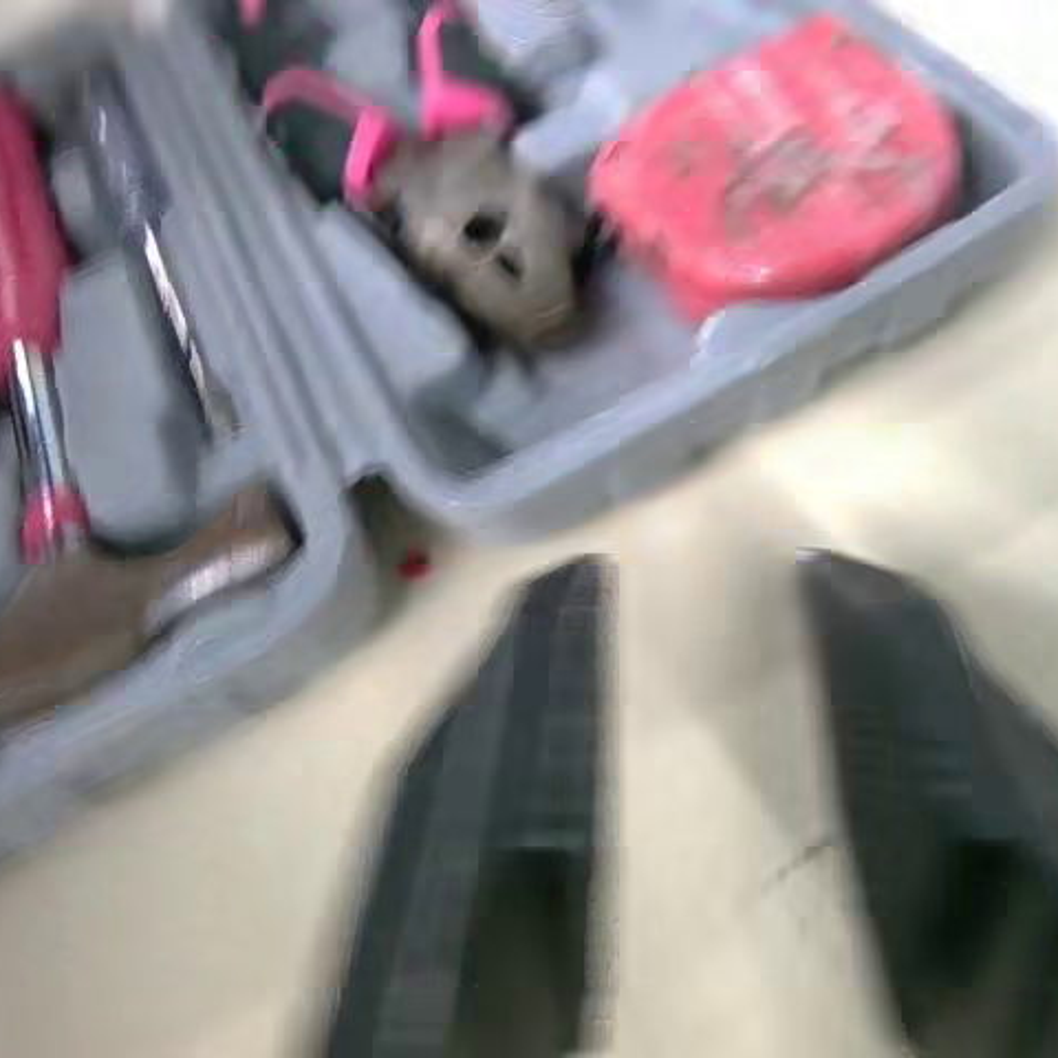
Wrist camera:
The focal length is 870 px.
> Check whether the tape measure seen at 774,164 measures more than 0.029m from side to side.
Yes.
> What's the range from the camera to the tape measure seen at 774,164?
I'd say 15cm.
